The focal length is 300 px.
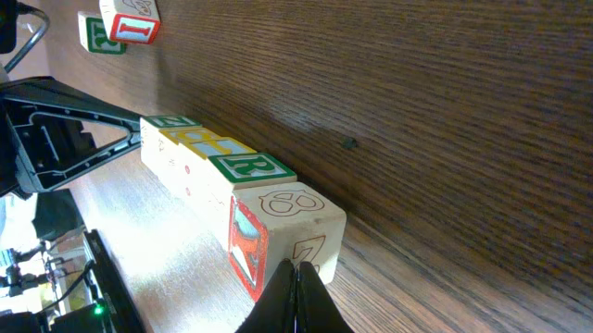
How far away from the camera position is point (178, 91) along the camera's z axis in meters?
0.21

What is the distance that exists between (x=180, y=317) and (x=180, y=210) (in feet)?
0.38

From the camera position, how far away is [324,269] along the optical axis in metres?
0.11

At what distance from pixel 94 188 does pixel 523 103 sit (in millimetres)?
608

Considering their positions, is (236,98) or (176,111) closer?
(236,98)

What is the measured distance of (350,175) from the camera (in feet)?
0.37

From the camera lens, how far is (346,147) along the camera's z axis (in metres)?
0.11

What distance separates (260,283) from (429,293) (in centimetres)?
5.5

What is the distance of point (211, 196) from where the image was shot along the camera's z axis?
0.12 metres

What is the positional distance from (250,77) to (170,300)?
25.3 cm

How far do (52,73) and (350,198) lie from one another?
34.67 inches

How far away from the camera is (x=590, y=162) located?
6.5 centimetres

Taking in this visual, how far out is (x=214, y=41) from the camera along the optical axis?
0.555 feet

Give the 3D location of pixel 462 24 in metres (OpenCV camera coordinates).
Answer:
(0.045, -0.038, 0.079)

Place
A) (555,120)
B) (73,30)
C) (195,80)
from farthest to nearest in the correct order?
(73,30) → (195,80) → (555,120)

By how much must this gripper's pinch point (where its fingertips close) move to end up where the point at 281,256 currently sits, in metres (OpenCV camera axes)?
(-0.004, -0.006, 0.001)

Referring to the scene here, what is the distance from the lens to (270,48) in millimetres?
136

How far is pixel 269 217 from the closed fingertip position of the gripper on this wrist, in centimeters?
2.0

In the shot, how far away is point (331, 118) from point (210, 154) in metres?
0.06

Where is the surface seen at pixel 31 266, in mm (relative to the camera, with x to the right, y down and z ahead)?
(-1607, 619, 1820)

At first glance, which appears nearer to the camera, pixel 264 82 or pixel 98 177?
pixel 264 82

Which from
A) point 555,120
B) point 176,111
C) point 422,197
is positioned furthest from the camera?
point 176,111

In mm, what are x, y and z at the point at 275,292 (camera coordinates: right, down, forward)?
(-4, 30, 70)

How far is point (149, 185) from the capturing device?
292mm

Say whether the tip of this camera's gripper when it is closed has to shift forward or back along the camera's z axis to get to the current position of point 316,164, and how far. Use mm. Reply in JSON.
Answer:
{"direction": "forward", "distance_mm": 31}

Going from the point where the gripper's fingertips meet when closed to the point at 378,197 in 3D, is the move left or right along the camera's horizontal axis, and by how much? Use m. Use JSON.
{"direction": "right", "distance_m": 0.030}

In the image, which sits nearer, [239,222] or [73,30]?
[239,222]
